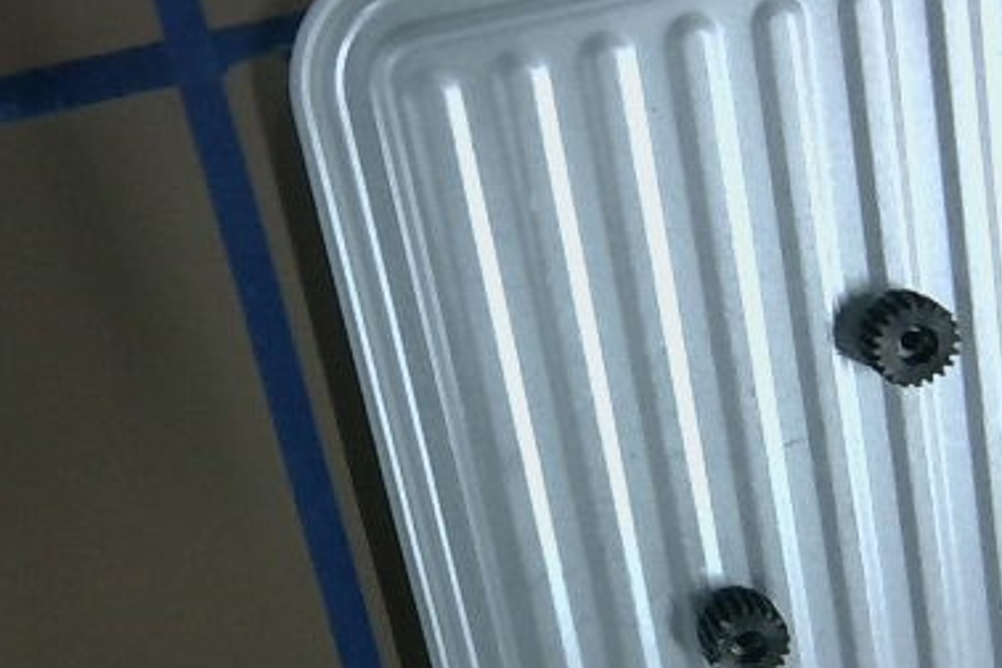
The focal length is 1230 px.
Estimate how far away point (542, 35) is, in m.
0.274
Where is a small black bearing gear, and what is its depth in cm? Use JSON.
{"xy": [740, 632], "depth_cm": 30.5}
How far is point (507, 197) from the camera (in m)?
0.283
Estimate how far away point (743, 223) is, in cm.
29.0
